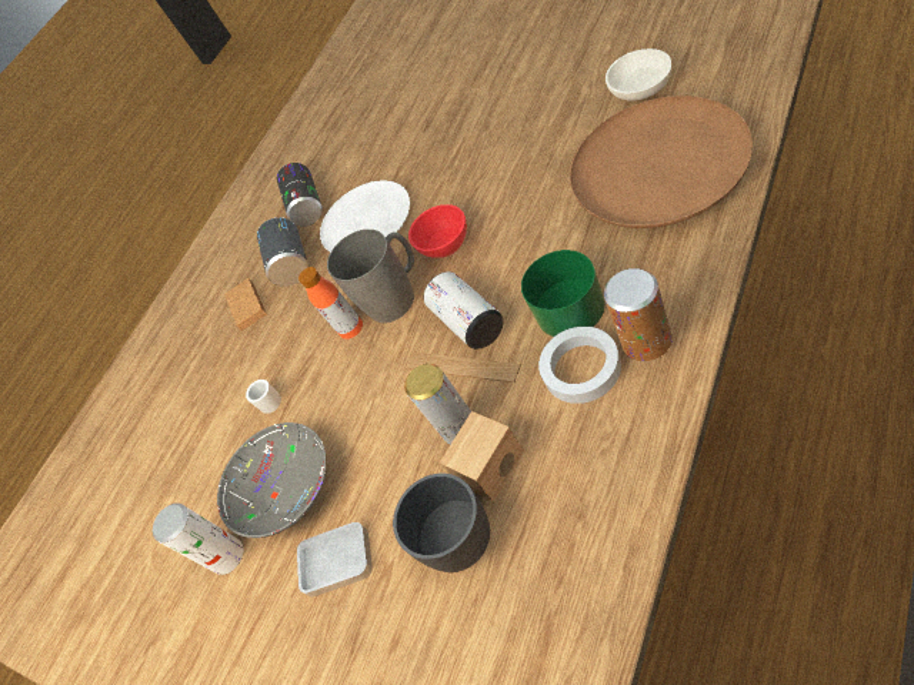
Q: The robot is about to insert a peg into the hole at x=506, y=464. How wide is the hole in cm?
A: ~3 cm
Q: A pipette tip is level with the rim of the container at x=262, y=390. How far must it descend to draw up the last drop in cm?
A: ~3 cm
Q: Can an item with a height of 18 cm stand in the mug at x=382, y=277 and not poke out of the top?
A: No
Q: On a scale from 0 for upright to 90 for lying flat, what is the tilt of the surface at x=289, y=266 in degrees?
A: ~0 deg
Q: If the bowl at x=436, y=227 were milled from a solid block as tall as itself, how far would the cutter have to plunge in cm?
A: ~4 cm
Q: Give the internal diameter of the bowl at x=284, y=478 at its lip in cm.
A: ~17 cm
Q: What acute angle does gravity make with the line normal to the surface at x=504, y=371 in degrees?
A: ~1 deg
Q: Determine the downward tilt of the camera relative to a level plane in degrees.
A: ~49 deg
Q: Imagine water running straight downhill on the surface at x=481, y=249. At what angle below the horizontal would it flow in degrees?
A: ~0 deg
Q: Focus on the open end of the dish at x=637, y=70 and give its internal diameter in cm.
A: ~10 cm
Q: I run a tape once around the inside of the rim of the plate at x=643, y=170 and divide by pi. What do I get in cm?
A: ~27 cm
